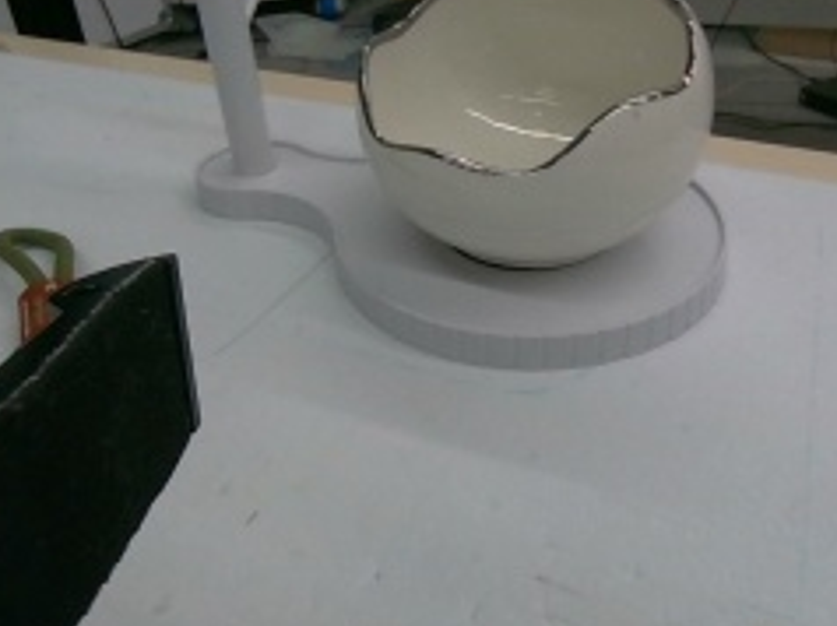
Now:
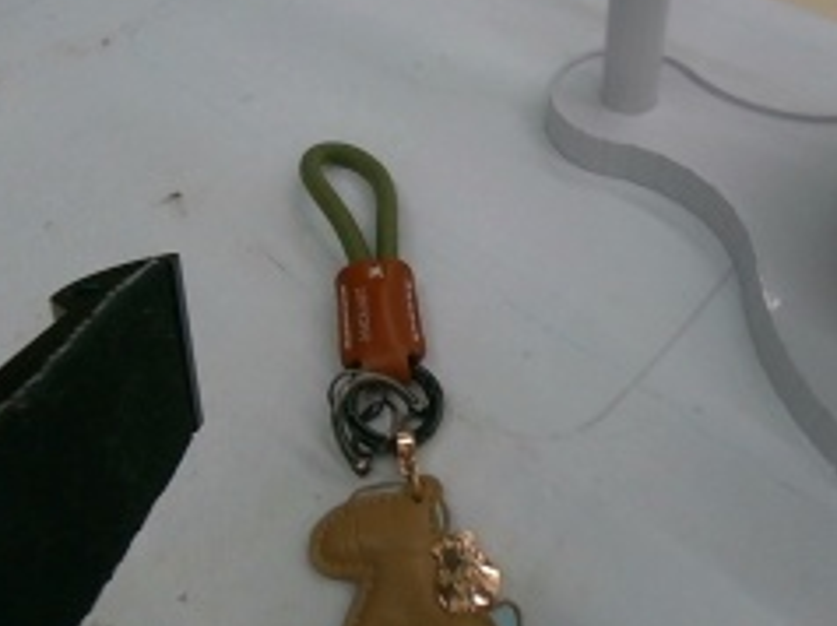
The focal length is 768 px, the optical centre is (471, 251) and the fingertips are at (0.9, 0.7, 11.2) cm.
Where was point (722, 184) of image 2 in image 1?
[314, 199]
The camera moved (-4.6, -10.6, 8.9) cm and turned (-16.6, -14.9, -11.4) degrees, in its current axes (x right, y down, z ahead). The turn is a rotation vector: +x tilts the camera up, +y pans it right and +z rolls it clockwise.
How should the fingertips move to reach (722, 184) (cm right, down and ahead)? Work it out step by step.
Same point in image 1: (314, 199)
Lens distortion: small
With the camera's turn undone = (314, 199) rotated by (16.6, 14.9, 11.4) degrees = (549, -45)
Shift in y = -45 - 184 = -229 px
Pixels from centre = -45 - 251 = -296 px
Depth = (focal length * move down - pixels from centre * move ahead) / shift = (768 * (-10.6) - (-296) * 8.9) / (-229) = (-8140.8 - (-2634.4)) / (-229) = -5506.4 / (-229) = 24.0 cm
Right of the camera = (x - centre x) * depth / focal length = (722 - 471) * 24.0 / 768 = 7.8 cm
Down from the camera = (y - centre y) * depth / focal length = (184 - 251) * 24.0 / 768 = -2.1 cm
Offset = (right, down, depth) - fingertips = (7.8, -2.1, 24.0) - (0.9, 0.7, 11.2) = (6.9, -2.8, 12.8) cm
Between the fingers? no
